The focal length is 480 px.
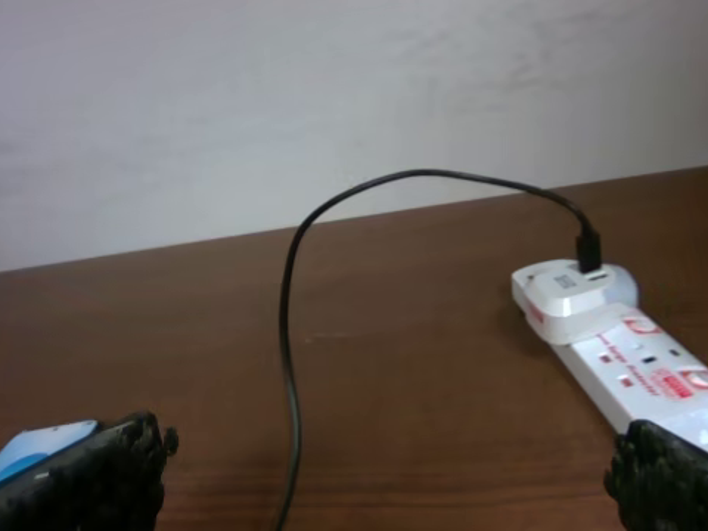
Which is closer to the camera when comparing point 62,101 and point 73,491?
point 73,491

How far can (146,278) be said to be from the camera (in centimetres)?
62.2

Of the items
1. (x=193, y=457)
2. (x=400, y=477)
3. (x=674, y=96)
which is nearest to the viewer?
(x=400, y=477)

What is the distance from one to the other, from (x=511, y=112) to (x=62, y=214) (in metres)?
0.615

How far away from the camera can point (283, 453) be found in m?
0.319

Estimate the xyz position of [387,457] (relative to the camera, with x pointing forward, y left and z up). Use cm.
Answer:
(29.4, -2.1, -11.9)

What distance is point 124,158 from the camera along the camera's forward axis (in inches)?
25.28

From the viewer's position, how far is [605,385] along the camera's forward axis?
0.269 m

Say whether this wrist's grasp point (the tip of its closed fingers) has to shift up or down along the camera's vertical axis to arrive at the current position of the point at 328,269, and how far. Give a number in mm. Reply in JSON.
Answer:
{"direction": "up", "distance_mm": 31}

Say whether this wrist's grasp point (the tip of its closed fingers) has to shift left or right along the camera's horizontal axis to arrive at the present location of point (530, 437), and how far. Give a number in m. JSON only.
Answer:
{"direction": "right", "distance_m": 0.099}

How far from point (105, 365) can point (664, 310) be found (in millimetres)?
487

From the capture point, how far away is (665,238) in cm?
43.2

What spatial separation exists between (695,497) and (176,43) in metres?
0.627

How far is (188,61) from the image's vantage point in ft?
1.875

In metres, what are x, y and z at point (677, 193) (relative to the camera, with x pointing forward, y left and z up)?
(0.500, -0.360, 0.080)

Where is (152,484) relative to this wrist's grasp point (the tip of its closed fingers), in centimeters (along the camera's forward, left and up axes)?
(0.0, 4.7, -0.7)

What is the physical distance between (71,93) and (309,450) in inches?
21.34

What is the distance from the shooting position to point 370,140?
0.587 metres

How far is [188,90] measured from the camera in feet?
1.928

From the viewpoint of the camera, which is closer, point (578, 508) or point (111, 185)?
point (578, 508)

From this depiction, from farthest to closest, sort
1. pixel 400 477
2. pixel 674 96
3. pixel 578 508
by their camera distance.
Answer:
pixel 674 96 → pixel 400 477 → pixel 578 508

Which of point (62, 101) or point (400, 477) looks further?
point (62, 101)

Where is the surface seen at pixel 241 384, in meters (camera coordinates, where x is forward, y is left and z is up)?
(0.392, 0.089, -0.095)

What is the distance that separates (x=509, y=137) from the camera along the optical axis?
562 millimetres

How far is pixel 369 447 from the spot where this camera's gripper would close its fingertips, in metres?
0.225

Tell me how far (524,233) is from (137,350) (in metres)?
0.404

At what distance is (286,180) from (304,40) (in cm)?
17.0
